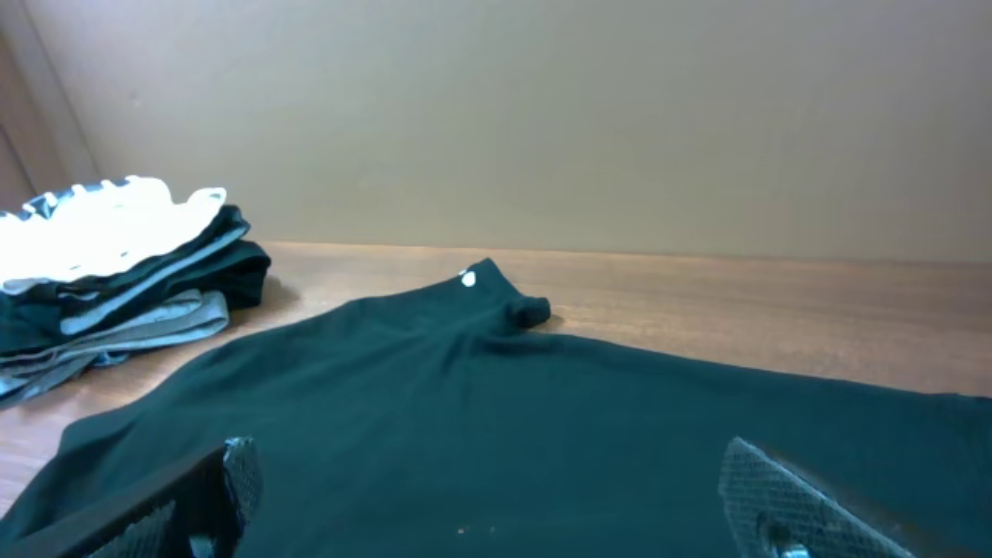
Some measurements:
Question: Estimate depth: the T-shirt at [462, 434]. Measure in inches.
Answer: 14.4 inches

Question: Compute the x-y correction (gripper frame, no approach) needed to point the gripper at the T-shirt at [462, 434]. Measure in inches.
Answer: 0.9 inches to the left / 7.3 inches down

